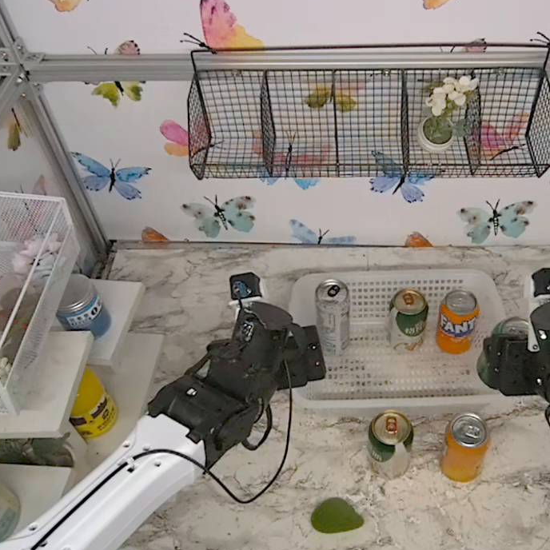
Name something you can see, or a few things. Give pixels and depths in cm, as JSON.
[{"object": "orange juice can", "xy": [465, 436], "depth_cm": 84.4}, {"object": "orange Fanta can", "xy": [456, 328], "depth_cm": 99.2}, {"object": "silver tall drink can", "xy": [332, 296], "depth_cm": 95.9}, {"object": "white flower vase", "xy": [437, 128], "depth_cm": 97.2}, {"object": "yellow canister", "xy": [94, 410], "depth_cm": 89.2}, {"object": "green leaf piece", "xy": [329, 516], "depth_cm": 86.9}]
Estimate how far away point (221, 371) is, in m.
0.61
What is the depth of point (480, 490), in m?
0.91
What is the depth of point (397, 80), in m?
0.95
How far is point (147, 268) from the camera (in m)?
1.20
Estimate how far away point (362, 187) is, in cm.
115.7
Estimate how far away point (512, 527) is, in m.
0.88
